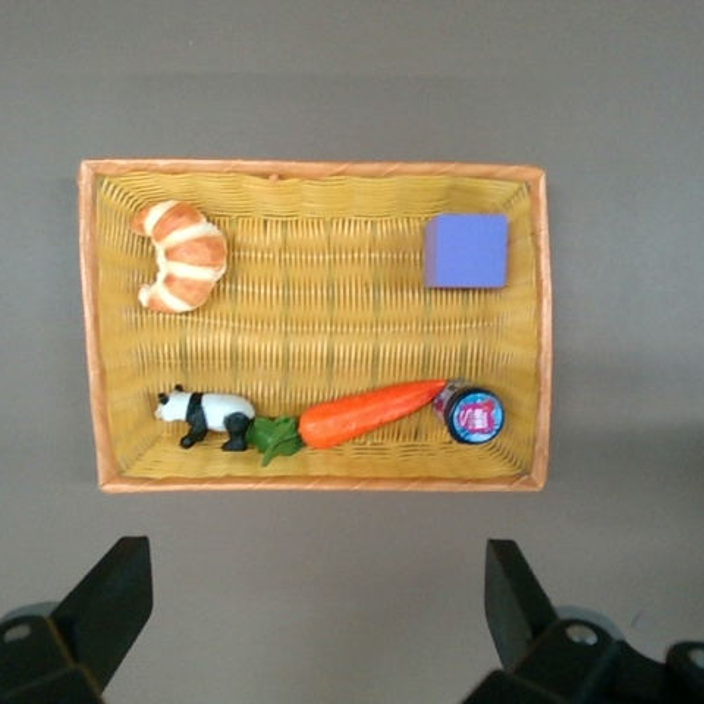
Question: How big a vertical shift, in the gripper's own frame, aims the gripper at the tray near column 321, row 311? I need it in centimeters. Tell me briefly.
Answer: Should be 7.3 cm up.

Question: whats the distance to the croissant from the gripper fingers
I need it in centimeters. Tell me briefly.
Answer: 38.1 cm, roughly.

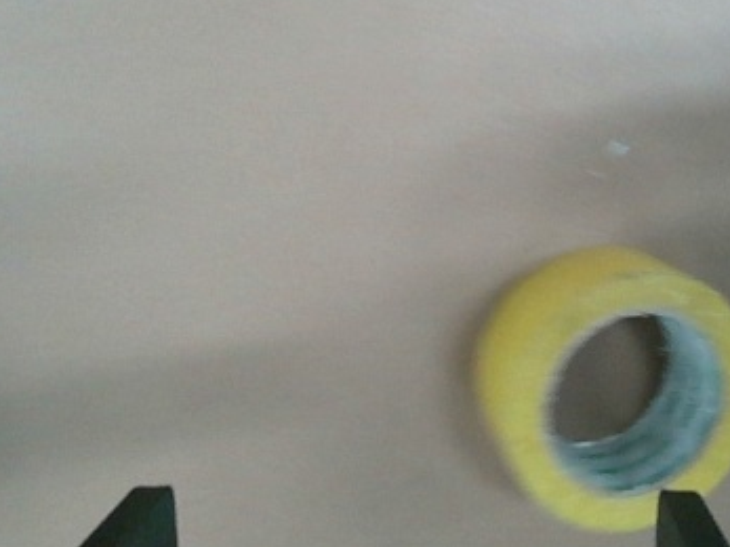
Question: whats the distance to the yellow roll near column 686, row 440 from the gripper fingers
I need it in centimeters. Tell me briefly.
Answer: 21.1 cm, roughly.

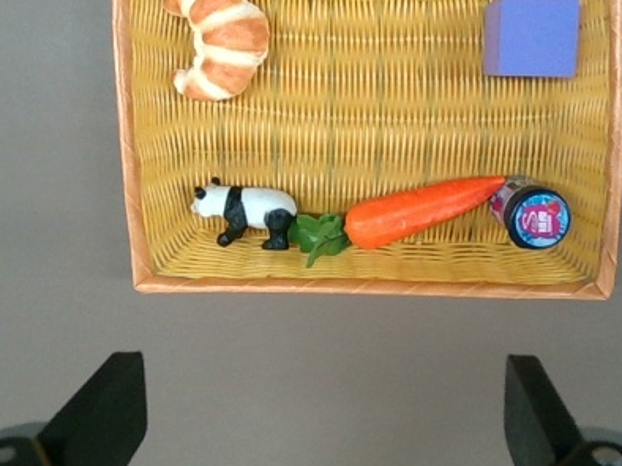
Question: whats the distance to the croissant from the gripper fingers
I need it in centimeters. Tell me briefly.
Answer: 37.1 cm, roughly.

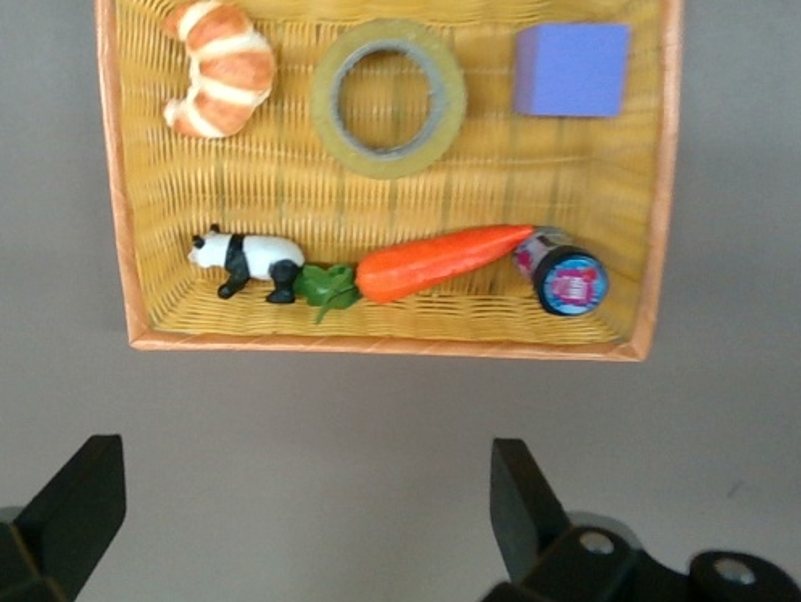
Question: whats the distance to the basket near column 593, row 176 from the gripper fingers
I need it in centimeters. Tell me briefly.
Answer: 40.2 cm, roughly.

